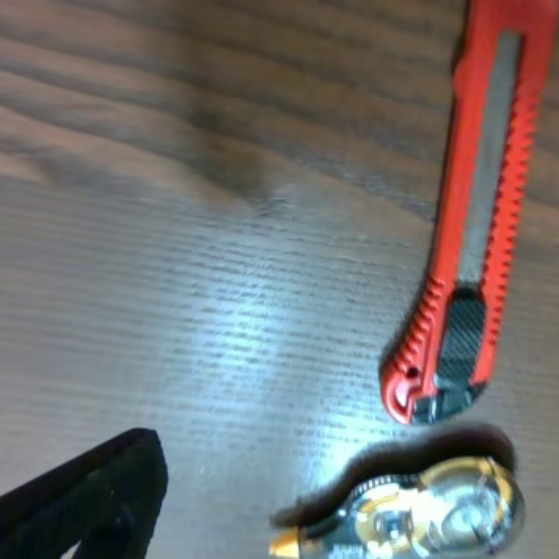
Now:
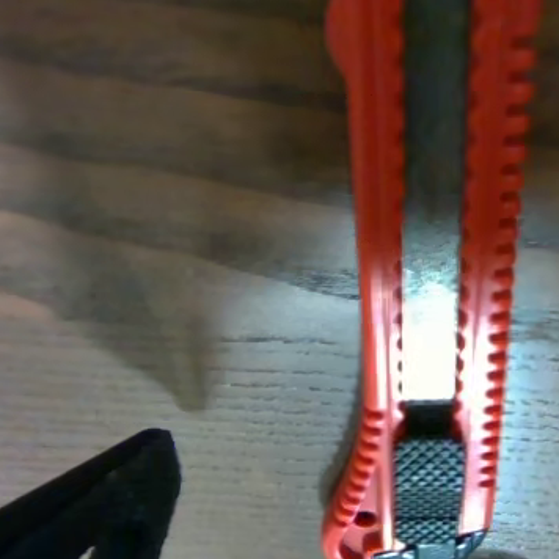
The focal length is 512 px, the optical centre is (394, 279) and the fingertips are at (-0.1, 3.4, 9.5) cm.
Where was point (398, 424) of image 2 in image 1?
[450, 293]
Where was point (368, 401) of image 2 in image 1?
[432, 277]
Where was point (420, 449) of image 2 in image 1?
[463, 306]
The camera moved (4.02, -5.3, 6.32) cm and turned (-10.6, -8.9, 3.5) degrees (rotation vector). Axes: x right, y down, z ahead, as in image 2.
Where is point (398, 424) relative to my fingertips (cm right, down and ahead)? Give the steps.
Same point in image 1: (450, 293)
Lens distortion: small
Without the rotation = (450, 293) rotated by (10.6, 8.9, -3.5) degrees = (532, 190)
Disparity in y = 190 - 424 = -234 px
Pixels from centre = 190 - 279 = -89 px
Depth = (focal length * move down - pixels from centre * move ahead) / disparity = (512 * (-5.3) - (-89) * 6.32) / (-234) = (-2713.6 - (-562.48)) / (-234) = -2151.12 / (-234) = 9.2 cm
Right of the camera = (x - centre x) * depth / focal length = (398 - 394) * 9.2 / 512 = 0.1 cm
Down from the camera = (y - centre y) * depth / focal length = (424 - 279) * 9.2 / 512 = 2.6 cm
Offset = (right, down, depth) - fingertips = (0.1, 2.6, 9.2) - (-0.1, 3.4, 9.5) = (0.2, -0.8, -0.3) cm
Between the fingers? yes
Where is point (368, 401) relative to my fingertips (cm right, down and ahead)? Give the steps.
Same point in image 1: (432, 277)
Lens distortion: small
Without the rotation = (432, 277) rotated by (10.6, 8.9, -3.5) degrees = (512, 175)
Disparity in y = 175 - 401 = -226 px
Pixels from centre = 175 - 279 = -104 px
Depth = (focal length * move down - pixels from centre * move ahead) / disparity = (512 * (-5.3) - (-104) * 6.32) / (-226) = (-2713.6 - (-657.28)) / (-226) = -2056.32 / (-226) = 9.1 cm
Right of the camera = (x - centre x) * depth / focal length = (368 - 394) * 9.1 / 512 = -0.5 cm
Down from the camera = (y - centre y) * depth / focal length = (401 - 279) * 9.1 / 512 = 2.2 cm
Offset = (right, down, depth) - fingertips = (-0.5, 2.2, 9.1) - (-0.1, 3.4, 9.5) = (-0.4, -1.2, -0.4) cm
Between the fingers? maybe
